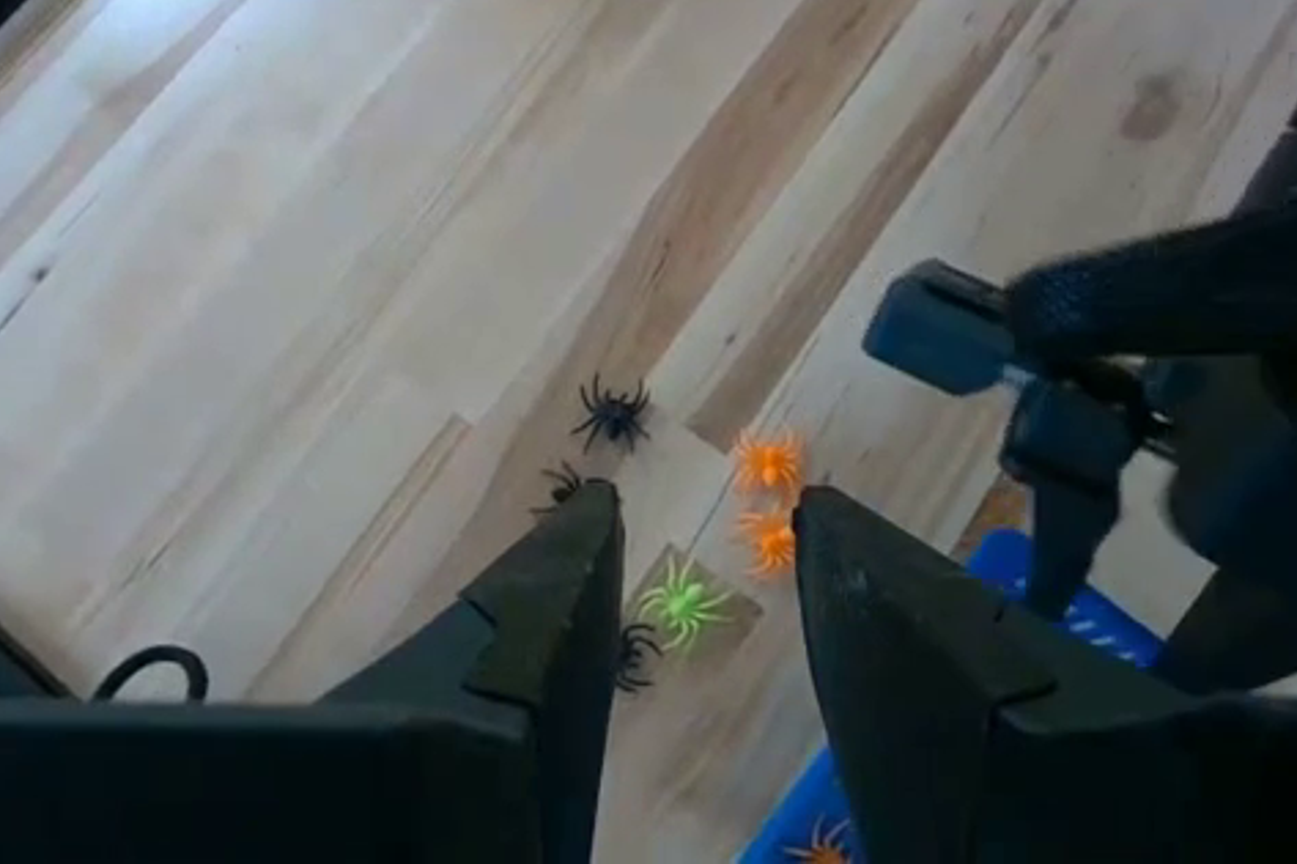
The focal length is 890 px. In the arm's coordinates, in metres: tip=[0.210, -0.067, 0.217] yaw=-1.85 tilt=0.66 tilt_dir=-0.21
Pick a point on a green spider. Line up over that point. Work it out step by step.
Green spider: pixel (686, 602)
Going straight down, the gripper lands at: (701, 617)
Gap right in the picture ~ -0.005 m
Gap up in the picture ~ 0.005 m
Picture right, in the arm's axes = (cos(yaw), sin(yaw)) = (cos(-1.85), sin(-1.85)) = (-0.276, -0.961)
Picture up, in the arm's axes = (-sin(yaw), cos(yaw)) = (0.961, -0.276)
Move = gap right * picture right + gap up * picture up = -0.005 * (-0.276, -0.961) + 0.005 * (0.961, -0.276) = (0.006, 0.003) m
Goal = tip + move = (0.210, -0.067) + (0.006, 0.003) = (0.216, -0.064) m
Length of the move = sqrt(0.006**2 + 0.003**2) = 0.007 m
Lined up already (within 0.02 m)? 0.007 < 0.02, so yes
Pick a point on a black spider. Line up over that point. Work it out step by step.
Black spider: pixel (615, 412)
Going straight down, the gripper lands at: (701, 617)
Gap right in the picture ~ -0.033 m
Gap up in the picture ~ 0.078 m
Picture right, in the arm's axes = (cos(yaw), sin(yaw)) = (cos(-1.85), sin(-1.85)) = (-0.276, -0.961)
Picture up, in the arm's axes = (-sin(yaw), cos(yaw)) = (0.961, -0.276)
Move = gap right * picture right + gap up * picture up = -0.033 * (-0.276, -0.961) + 0.078 * (0.961, -0.276) = (0.084, 0.010) m
Goal = tip + move = (0.210, -0.067) + (0.084, 0.010) = (0.294, -0.057) m
Length of the move = sqrt(0.084**2 + 0.010**2) = 0.085 m
Lined up already (within 0.02 m)? 0.085 >= 0.02, so no
